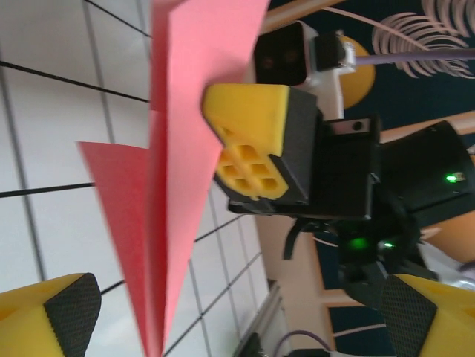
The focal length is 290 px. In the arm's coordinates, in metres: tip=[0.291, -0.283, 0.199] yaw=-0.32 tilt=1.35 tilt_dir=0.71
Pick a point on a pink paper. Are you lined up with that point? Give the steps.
Pink paper: at (178, 186)
Spot straight below the gripper: (152, 294)
Error right in the picture: about -0.008 m (measured parallel to the ground, though from here the point appears right of the landing spot)
Error up in the picture: about 0.037 m
Picture right, in the arm's axes = (cos(yaw), sin(yaw)) = (cos(-0.32), sin(-0.32)) = (0.949, -0.315)
Picture up, in the arm's axes = (-sin(yaw), cos(yaw)) = (0.315, 0.949)
Move = error right * picture right + error up * picture up = -0.008 * (0.949, -0.315) + 0.037 * (0.315, 0.949) = (0.004, 0.038) m
New position = tip + move = (0.291, -0.283) + (0.004, 0.038) = (0.295, -0.245) m
Distance to move = sqrt(0.004^2 + 0.038^2) = 0.038 m
Lined up (within 0.02 m)? 0.038 >= 0.02, so no
